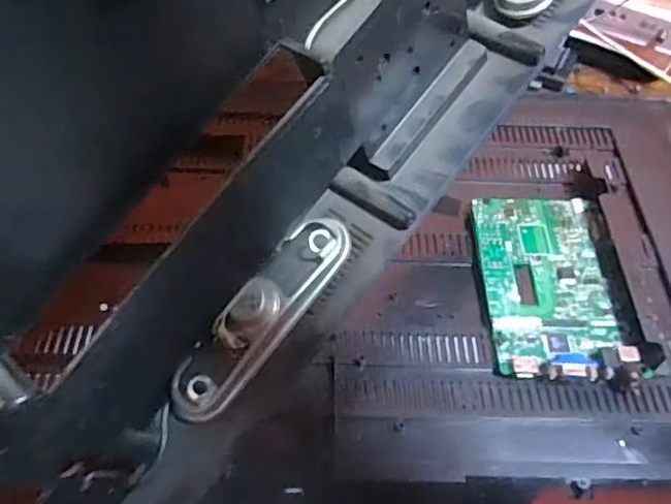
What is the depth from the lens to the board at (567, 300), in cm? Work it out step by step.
Edges: (554, 199), (554, 380)
Actual size across the view ≈ 12.5 cm
Size in the image = 380 - 199 = 181 px
Focal length ≈ 630 px
Depth = focal length * actual size / size in the image = 630 * 12.5 / 181 = 43.5 cm
